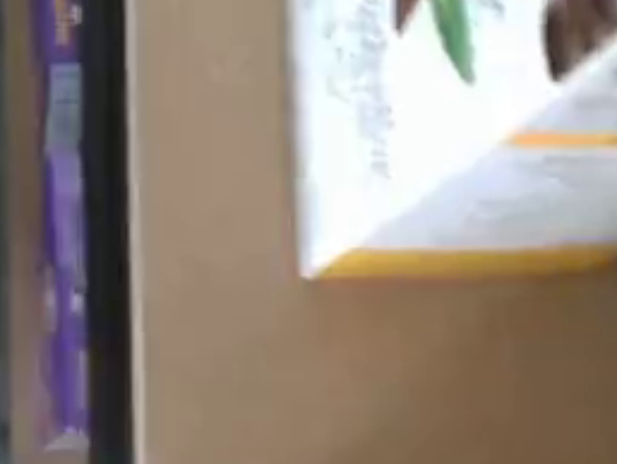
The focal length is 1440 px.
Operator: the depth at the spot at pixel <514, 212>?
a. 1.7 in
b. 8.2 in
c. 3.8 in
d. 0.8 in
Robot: b
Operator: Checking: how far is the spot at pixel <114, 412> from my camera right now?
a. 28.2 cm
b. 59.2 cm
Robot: a
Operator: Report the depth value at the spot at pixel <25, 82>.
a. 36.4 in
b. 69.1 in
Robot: a
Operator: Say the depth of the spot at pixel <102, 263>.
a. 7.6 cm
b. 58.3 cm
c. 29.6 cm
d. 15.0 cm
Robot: c
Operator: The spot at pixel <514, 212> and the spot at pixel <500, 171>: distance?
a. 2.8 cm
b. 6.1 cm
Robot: a
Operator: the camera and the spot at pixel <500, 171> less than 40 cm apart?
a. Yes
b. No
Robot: a
